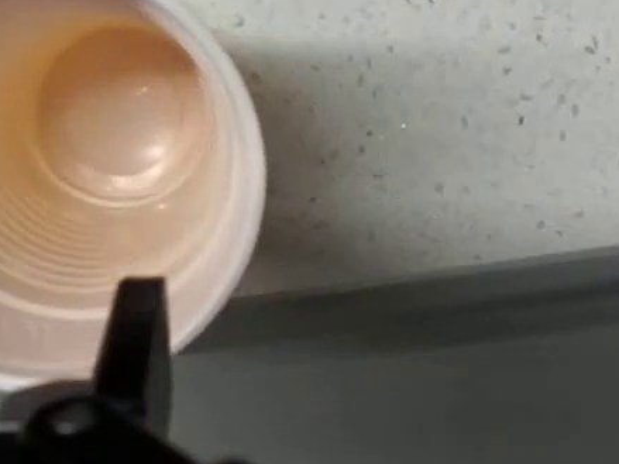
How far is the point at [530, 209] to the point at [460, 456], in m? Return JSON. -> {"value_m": 0.086}
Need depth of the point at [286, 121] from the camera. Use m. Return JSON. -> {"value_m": 0.324}
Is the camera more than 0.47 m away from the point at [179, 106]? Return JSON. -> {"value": false}
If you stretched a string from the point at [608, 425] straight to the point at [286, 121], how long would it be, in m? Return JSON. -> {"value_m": 0.146}
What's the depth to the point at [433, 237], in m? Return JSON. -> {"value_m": 0.334}
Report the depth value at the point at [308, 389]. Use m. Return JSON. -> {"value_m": 0.341}
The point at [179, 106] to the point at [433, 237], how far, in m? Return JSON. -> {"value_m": 0.091}
